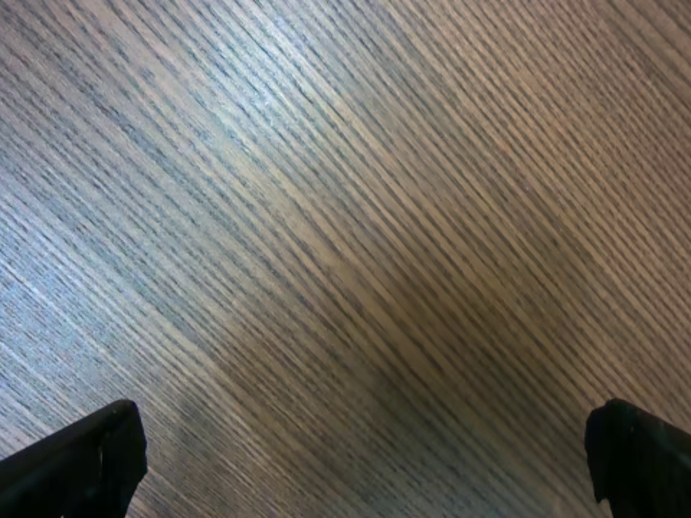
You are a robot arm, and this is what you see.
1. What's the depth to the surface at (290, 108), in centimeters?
12 centimeters
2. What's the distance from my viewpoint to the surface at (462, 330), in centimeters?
12 centimeters
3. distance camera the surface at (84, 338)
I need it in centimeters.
12 centimeters
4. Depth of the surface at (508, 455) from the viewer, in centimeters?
12 centimeters
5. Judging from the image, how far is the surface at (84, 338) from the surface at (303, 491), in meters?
0.07 meters
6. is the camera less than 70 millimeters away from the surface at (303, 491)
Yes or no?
No
